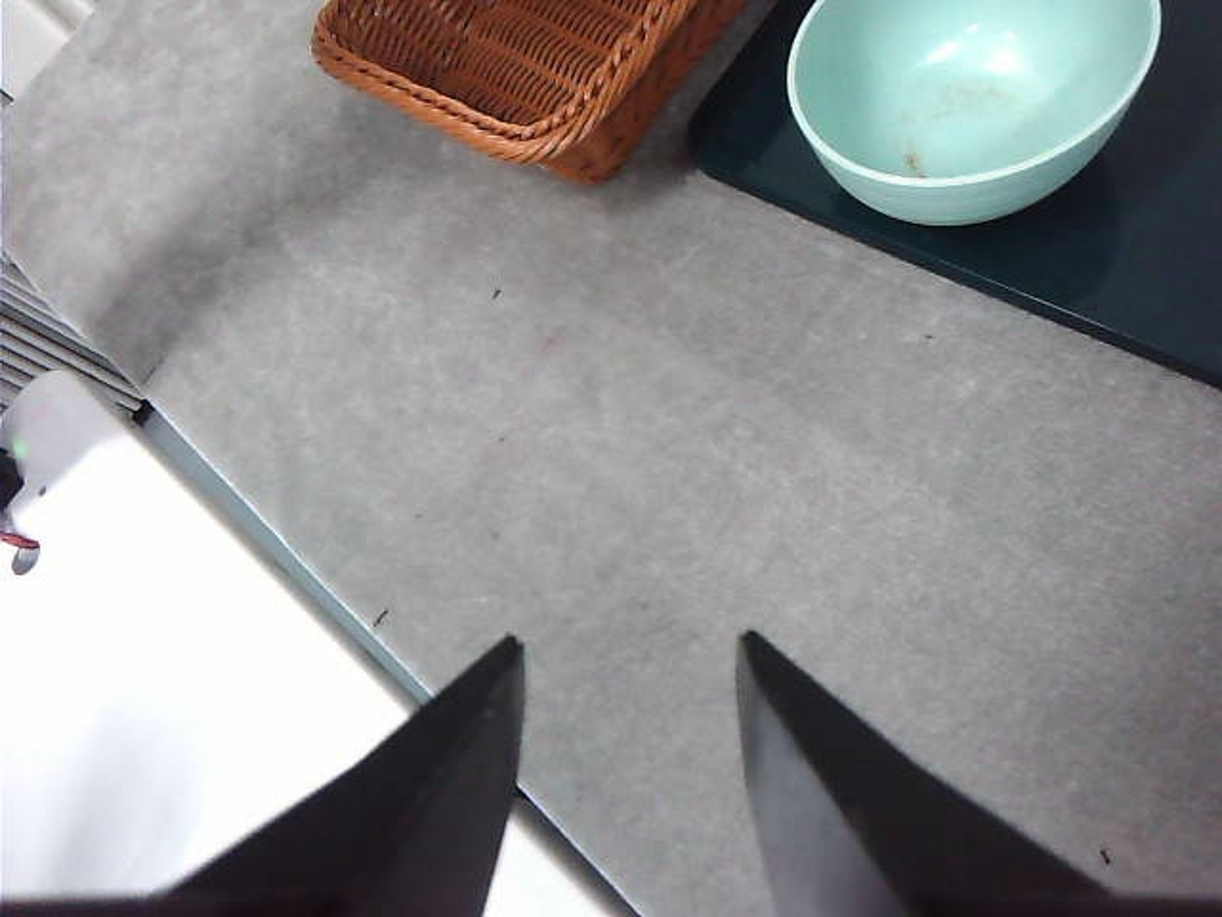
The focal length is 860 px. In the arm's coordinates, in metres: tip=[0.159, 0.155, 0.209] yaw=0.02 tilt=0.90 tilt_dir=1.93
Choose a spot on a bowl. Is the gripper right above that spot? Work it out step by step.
Bowl: at (972, 98)
Where the gripper would land: (849, 788)
Error right in the image ≈ 0.080 m
Error up in the image ≈ 0.258 m
Image right, in the arm's axes = (cos(yaw), sin(yaw)) = (cos(0.02), sin(0.02)) = (1.000, 0.020)
Image up, in the arm's axes = (-sin(yaw), cos(yaw)) = (-0.020, 1.000)
Move = error right * image right + error up * image up = 0.080 * (1.000, 0.020) + 0.258 * (-0.020, 1.000) = (0.075, 0.260) m
Target = tip + move = (0.159, 0.155) + (0.075, 0.260) = (0.234, 0.415) m
Distance to move = sqrt(0.075^2 + 0.260^2) = 0.271 m
Lined up (within 0.02 m)? 0.271 >= 0.02, so no
